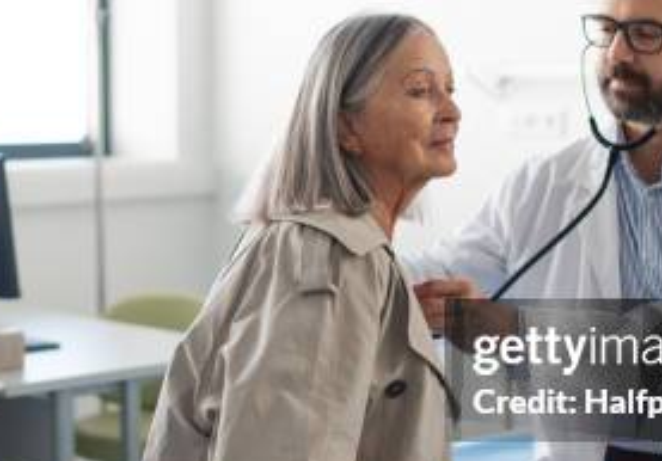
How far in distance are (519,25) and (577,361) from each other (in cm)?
189

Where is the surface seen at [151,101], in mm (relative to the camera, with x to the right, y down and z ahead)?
(-634, -457, 5043)

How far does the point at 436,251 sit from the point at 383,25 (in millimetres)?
769

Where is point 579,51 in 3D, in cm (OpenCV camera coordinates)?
(66, -48, 382)

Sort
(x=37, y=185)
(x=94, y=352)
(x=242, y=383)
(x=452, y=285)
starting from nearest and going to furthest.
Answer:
1. (x=242, y=383)
2. (x=452, y=285)
3. (x=94, y=352)
4. (x=37, y=185)

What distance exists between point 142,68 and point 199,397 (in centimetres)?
358

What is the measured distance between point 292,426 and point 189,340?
203mm

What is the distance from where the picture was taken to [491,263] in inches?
94.9

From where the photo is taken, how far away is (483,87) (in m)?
4.06

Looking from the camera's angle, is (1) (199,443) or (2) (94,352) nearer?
(1) (199,443)

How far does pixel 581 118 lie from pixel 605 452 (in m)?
1.76

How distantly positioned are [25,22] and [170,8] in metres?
0.53

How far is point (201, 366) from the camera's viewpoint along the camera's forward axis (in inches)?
64.1

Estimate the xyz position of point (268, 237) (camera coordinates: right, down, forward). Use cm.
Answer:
(-7, 1, 163)

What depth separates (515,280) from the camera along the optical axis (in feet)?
7.61

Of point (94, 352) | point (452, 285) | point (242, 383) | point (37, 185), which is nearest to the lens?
point (242, 383)

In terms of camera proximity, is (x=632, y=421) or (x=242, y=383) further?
(x=632, y=421)

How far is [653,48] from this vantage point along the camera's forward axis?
85.2 inches

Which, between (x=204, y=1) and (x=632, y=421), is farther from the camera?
(x=204, y=1)

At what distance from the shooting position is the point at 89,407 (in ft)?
15.3

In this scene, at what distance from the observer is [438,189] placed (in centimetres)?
422

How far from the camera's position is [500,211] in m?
2.41

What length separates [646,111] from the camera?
2.19m
